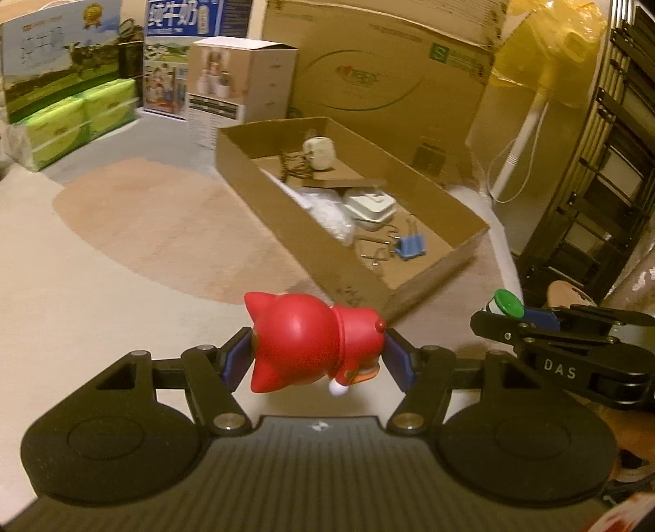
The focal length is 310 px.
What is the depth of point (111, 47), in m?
0.403
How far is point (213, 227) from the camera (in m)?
0.337
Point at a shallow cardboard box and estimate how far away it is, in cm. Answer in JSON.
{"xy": [453, 231], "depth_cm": 39.3}
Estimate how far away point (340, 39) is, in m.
0.408
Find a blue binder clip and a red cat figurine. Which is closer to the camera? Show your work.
Blue binder clip: pixel (412, 244), depth ≈ 36.3 cm
Red cat figurine: pixel (303, 340), depth ≈ 12.0 cm
Depths: 12.0 < 36.3
Closer: red cat figurine
